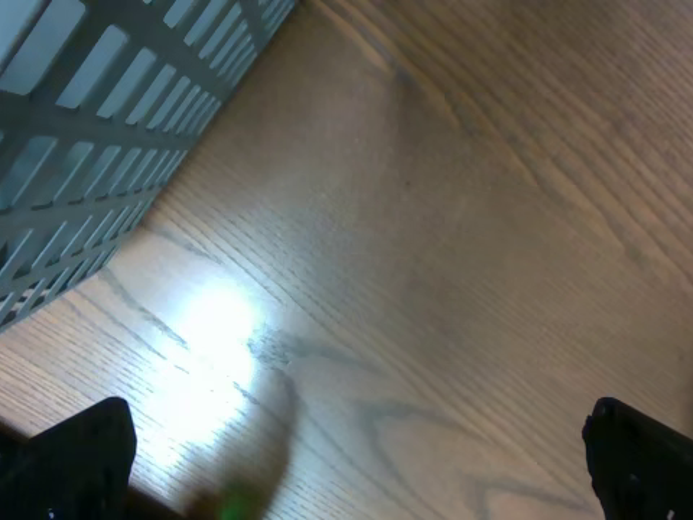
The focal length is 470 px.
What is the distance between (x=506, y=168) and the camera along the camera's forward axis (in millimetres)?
344

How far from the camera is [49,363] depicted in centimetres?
35.8

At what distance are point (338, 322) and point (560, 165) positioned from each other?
204 mm

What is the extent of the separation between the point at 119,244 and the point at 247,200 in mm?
91

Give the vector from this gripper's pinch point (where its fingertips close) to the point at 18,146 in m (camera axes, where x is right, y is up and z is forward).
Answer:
(-0.086, 0.063, 0.027)

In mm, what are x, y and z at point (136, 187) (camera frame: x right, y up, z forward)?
(-111, 38, 248)

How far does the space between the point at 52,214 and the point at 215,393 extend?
0.23m

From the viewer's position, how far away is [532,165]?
344 millimetres

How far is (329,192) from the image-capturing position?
0.34 m

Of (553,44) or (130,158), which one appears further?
(553,44)

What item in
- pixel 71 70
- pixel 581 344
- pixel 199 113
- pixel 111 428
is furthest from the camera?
pixel 581 344

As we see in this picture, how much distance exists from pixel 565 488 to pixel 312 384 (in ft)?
0.75

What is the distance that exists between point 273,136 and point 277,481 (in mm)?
270

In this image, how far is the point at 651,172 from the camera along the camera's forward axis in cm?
34.6

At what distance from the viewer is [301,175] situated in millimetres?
342

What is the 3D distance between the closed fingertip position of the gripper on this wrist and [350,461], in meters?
0.31

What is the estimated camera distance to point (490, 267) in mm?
355

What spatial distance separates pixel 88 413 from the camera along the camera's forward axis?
0.09 m

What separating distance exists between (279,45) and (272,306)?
0.616 ft

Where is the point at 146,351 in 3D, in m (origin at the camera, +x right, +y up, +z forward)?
(-0.152, -0.070, 0.359)

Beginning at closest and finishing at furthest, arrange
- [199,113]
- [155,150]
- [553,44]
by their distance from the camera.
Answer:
[155,150]
[199,113]
[553,44]

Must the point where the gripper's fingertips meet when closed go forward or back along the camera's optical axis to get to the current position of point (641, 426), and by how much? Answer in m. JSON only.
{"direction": "back", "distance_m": 0.018}

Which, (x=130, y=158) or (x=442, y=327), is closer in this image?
(x=130, y=158)

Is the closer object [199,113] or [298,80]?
[199,113]

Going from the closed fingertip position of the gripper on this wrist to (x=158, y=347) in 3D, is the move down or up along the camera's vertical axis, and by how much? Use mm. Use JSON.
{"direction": "down", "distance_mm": 33}

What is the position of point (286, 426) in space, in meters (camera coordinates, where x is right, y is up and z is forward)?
(-0.047, -0.132, 0.370)

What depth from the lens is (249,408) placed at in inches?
14.45
